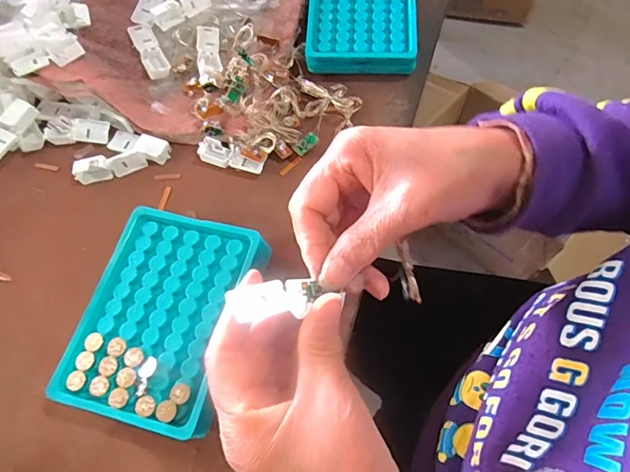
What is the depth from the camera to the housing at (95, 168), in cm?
38.1
